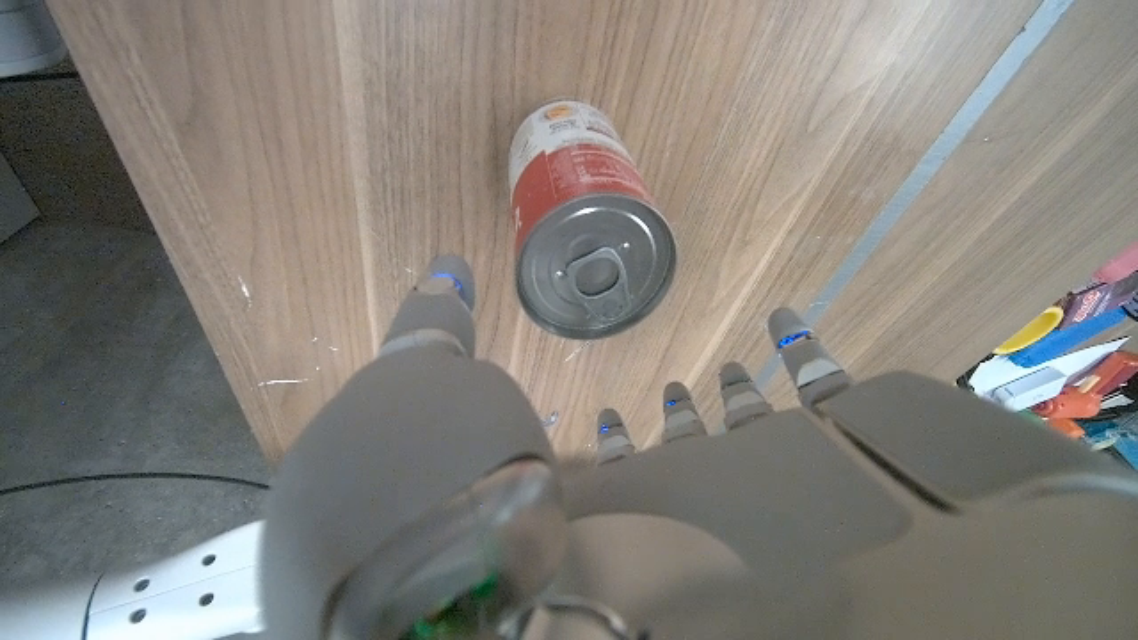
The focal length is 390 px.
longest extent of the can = 10.6 centimetres
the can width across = 5.7 centimetres
